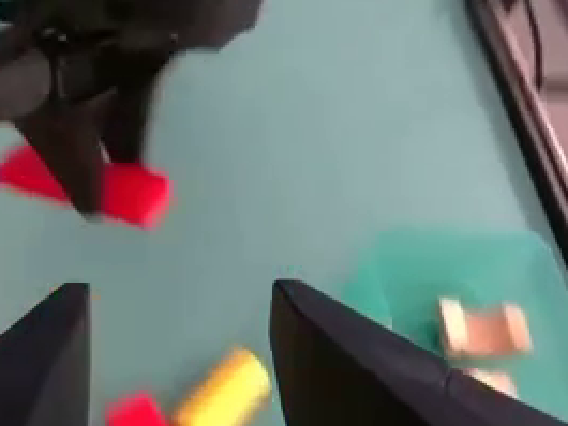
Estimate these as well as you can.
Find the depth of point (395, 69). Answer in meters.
0.648 meters or so.
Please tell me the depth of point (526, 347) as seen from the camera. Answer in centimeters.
Depth: 49.8 centimeters.
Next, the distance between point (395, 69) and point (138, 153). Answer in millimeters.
That's roughly 365 millimeters.
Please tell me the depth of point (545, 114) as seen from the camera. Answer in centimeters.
65.8 centimeters, roughly.
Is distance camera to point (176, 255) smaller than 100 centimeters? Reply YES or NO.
YES
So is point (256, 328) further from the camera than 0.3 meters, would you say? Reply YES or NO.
YES
